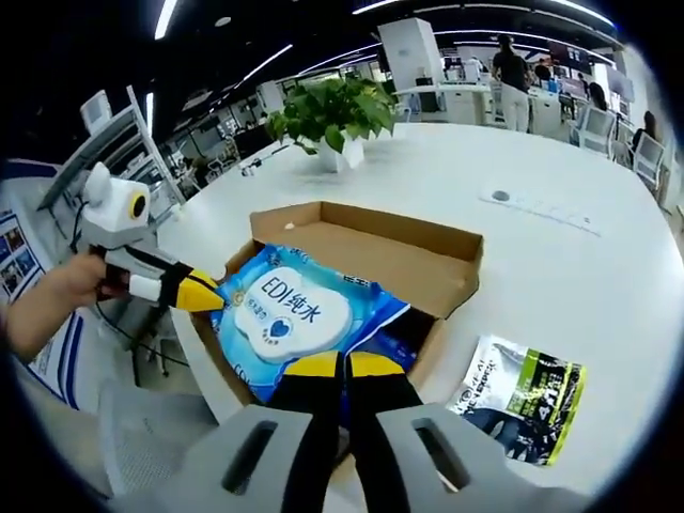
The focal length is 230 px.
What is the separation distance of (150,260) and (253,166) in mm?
992

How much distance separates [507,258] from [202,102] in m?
6.98

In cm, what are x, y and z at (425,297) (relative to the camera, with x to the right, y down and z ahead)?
(7.4, 4.0, 18.9)

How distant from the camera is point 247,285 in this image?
0.649 feet

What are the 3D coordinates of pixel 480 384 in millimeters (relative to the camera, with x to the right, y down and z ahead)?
(142, 137, 172)

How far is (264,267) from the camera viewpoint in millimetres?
210

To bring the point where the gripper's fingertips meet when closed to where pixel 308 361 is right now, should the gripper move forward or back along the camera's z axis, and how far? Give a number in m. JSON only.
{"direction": "back", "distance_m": 0.034}

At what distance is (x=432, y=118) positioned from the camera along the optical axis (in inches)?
134.51

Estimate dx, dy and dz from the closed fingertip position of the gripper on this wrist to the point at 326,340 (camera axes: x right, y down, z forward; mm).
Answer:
(-22, 0, 6)

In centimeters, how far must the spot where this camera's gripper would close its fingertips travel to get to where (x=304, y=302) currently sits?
5.7

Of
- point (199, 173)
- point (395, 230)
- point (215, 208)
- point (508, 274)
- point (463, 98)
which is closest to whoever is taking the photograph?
point (508, 274)

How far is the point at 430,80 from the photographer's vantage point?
361.1 cm

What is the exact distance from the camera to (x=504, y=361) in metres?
0.17

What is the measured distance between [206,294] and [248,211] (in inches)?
21.68

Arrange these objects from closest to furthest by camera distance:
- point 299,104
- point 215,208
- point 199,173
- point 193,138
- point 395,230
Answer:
point 395,230 → point 299,104 → point 215,208 → point 199,173 → point 193,138

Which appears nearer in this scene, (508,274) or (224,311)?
(224,311)

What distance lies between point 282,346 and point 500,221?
15.06 inches

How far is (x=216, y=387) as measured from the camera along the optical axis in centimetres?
25.1

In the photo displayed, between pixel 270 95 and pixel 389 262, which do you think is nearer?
pixel 389 262

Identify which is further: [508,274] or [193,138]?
[193,138]

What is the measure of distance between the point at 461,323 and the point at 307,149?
2.357 feet

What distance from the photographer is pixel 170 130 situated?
4.12 metres

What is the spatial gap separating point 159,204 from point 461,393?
2.40 m

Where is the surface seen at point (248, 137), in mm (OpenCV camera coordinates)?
(-1190, -1452, 2394)

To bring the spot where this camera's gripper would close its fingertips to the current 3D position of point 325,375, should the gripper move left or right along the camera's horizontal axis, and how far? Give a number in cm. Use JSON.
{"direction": "left", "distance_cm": 1.8}

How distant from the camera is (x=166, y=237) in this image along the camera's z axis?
2.861ft

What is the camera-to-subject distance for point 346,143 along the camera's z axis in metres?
0.60
